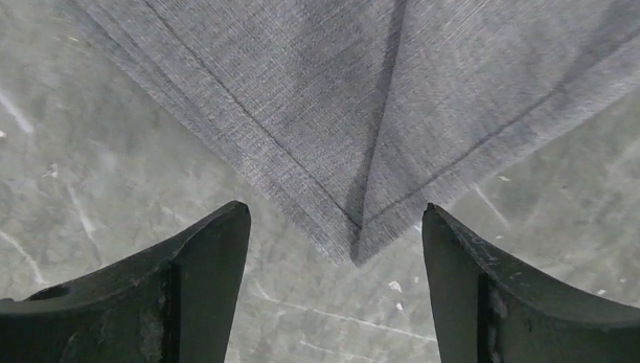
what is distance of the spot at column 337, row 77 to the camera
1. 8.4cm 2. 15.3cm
2

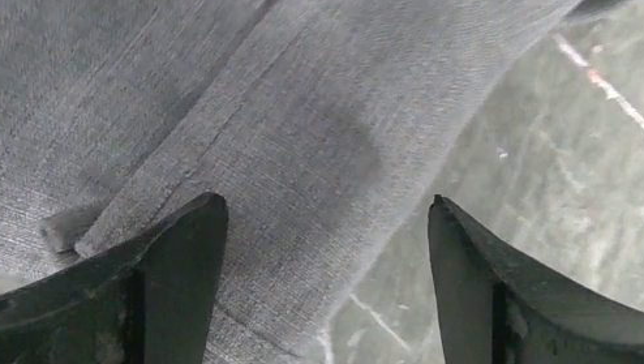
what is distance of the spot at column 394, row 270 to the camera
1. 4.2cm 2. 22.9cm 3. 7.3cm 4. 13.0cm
2

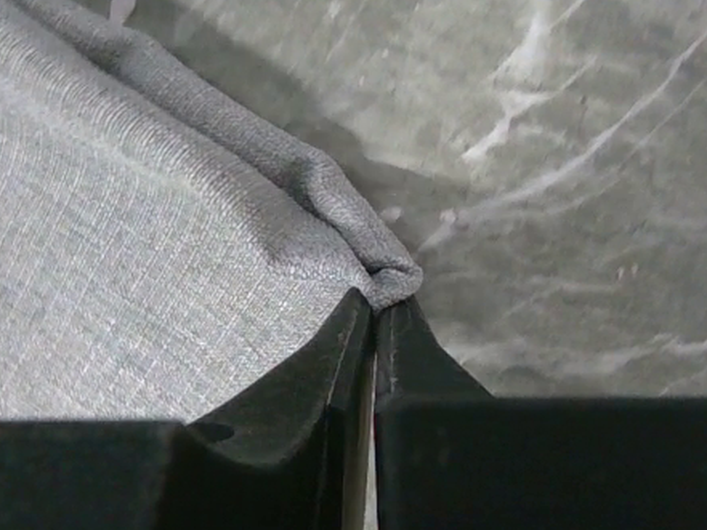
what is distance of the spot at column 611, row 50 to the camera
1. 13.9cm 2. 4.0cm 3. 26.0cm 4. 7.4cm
1

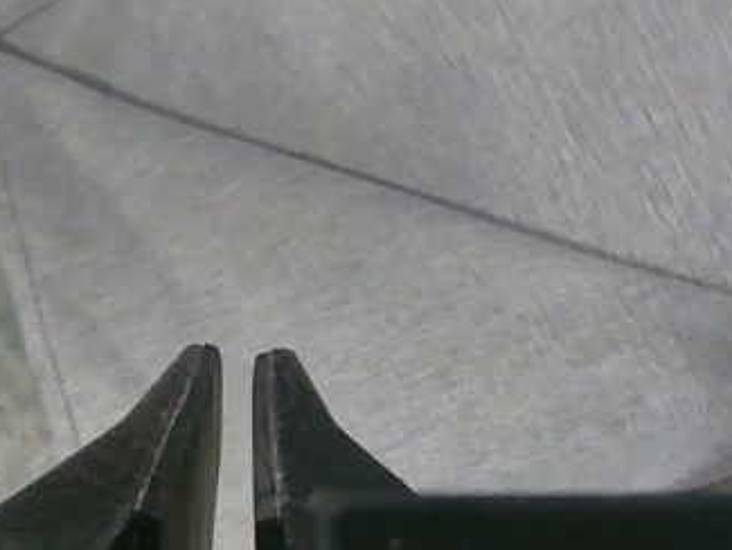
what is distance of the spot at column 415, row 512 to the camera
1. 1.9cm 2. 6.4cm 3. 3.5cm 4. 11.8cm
3

